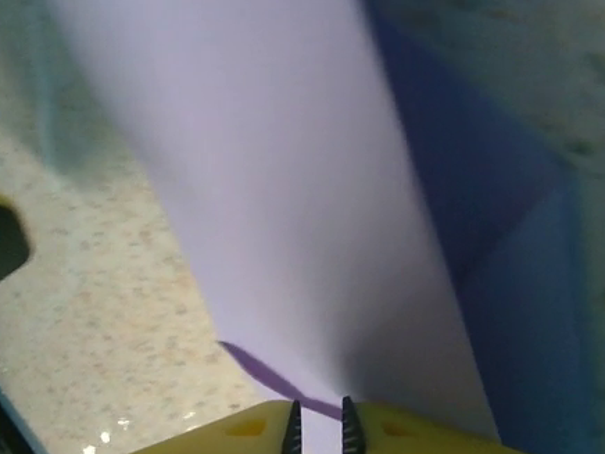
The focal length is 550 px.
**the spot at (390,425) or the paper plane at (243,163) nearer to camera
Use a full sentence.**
Between the spot at (390,425) and the paper plane at (243,163), the one more in the foreground is the spot at (390,425).

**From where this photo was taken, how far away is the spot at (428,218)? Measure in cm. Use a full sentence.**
Seen from the camera, the spot at (428,218) lies at a depth of 9.0 cm.

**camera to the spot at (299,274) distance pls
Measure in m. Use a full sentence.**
The distance from the camera to the spot at (299,274) is 0.119 m.

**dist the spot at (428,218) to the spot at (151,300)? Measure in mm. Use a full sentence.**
A straight line from the spot at (428,218) to the spot at (151,300) would be 113 mm long.

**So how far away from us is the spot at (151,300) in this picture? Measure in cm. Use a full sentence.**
Along the camera's viewing axis, the spot at (151,300) is 17.6 cm out.

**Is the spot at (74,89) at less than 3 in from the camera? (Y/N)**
N

